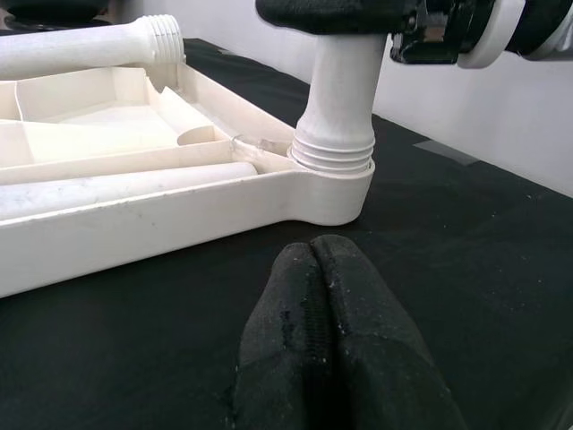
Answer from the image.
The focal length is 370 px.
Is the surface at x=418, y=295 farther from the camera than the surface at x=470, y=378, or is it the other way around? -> The farther one is the surface at x=418, y=295.
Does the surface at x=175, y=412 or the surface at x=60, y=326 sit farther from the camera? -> The surface at x=60, y=326 is the more distant one.
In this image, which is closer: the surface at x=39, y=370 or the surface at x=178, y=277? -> It's the surface at x=39, y=370.
